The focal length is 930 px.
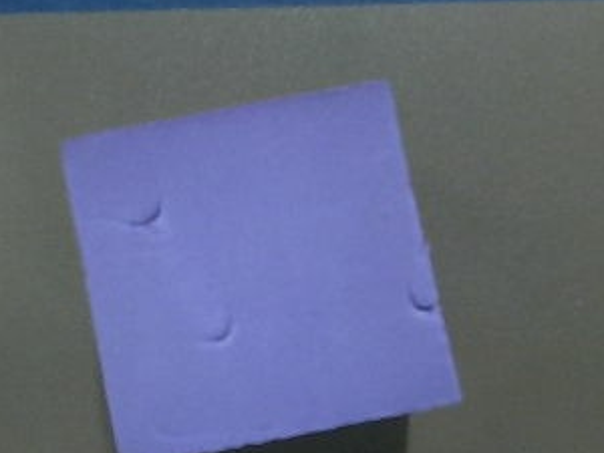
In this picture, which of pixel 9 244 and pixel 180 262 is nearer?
pixel 180 262

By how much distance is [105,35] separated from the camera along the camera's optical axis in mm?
231

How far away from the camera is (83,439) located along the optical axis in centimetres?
21.8

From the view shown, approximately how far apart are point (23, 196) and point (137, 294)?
7.6cm

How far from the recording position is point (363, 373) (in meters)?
0.16

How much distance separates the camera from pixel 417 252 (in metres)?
0.17

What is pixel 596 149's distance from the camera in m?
0.23

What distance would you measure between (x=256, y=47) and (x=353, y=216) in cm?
8.1

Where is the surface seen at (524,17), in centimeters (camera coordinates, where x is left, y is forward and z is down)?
(-5.4, 23.4, -5.1)

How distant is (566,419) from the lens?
0.22 meters

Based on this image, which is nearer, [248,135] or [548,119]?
[248,135]

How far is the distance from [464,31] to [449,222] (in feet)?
0.16

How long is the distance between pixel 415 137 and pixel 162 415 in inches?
4.05

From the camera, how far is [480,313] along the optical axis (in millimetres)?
225

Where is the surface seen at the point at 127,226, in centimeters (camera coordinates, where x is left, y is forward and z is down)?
(3.1, 16.5, 0.0)

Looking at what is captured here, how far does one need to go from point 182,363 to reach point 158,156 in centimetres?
3.7

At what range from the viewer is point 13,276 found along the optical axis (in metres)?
0.22

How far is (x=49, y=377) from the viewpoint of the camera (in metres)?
0.22

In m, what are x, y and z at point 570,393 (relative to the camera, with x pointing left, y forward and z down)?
(-0.064, 0.224, 0.040)

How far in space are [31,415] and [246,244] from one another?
88mm

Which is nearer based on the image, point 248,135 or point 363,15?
point 248,135
